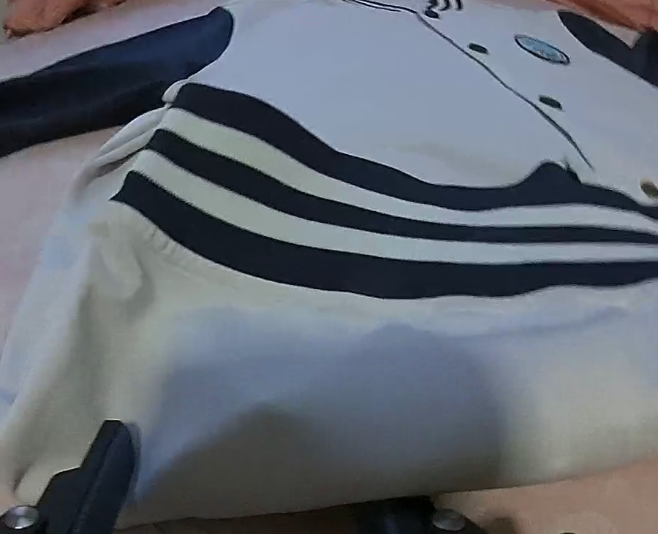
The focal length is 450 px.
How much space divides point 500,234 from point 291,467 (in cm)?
10.7

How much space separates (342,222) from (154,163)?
65 millimetres

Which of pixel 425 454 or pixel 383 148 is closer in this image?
pixel 425 454

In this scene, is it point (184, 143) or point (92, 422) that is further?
point (184, 143)

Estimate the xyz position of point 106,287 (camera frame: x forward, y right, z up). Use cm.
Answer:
(11.4, -6.2, -0.5)

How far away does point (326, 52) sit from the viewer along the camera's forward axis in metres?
0.329

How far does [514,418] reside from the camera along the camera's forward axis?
8.9 cm

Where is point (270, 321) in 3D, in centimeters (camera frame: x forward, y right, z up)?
(11.5, -1.5, -1.4)

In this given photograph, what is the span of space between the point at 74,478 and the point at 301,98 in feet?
0.797

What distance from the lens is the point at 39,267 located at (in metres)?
0.151

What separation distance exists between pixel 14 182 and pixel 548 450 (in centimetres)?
28.6

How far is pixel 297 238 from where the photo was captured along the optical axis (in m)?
0.143

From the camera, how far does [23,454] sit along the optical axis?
8.4 cm

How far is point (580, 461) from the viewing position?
0.089m

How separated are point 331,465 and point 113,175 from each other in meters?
0.184

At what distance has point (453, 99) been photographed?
0.879 feet

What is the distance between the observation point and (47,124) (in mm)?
250

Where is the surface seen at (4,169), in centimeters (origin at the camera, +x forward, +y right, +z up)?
(23.0, -20.3, 7.0)

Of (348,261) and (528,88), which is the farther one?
(528,88)

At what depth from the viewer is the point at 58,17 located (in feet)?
1.969

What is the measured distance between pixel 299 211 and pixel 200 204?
0.033 m

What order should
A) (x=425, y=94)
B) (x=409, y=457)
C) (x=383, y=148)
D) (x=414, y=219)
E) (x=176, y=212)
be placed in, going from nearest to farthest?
1. (x=409, y=457)
2. (x=176, y=212)
3. (x=414, y=219)
4. (x=383, y=148)
5. (x=425, y=94)

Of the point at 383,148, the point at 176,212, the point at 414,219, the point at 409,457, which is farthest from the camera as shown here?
the point at 383,148
